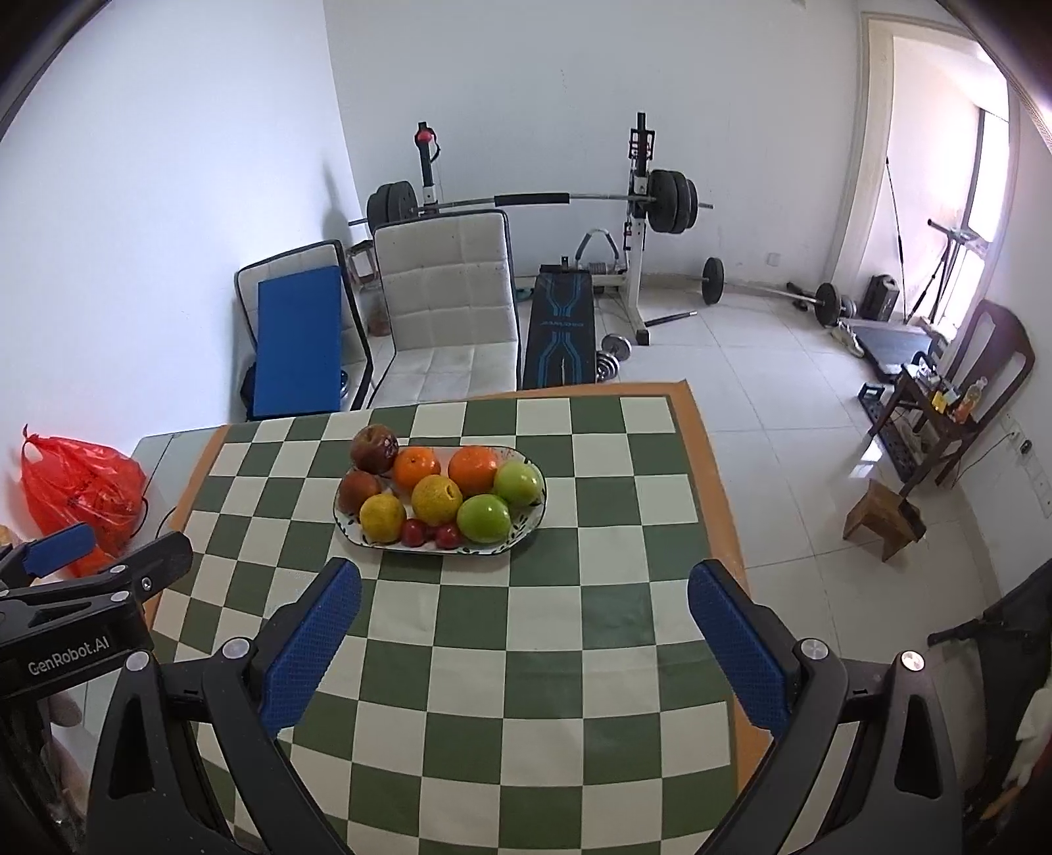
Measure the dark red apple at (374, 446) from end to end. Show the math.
True size ≈ 6.4 cm
Edges: (365, 471), (383, 425)
Apparent size = sqrt((383 - 365)^2 + (471 - 425)^2) = 49 px
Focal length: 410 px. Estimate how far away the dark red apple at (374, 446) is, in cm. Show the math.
Depth = focal length * true size / apparent size = 410 * 6.4 / 49 = 53.6 cm
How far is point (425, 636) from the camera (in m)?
0.41
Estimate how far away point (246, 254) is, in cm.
105.4
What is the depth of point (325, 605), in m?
0.09
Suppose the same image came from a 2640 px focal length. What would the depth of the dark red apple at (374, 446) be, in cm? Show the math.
Depth = focal length * true size / apparent size = 2640 * 6.4 / 49 = 344.8 cm
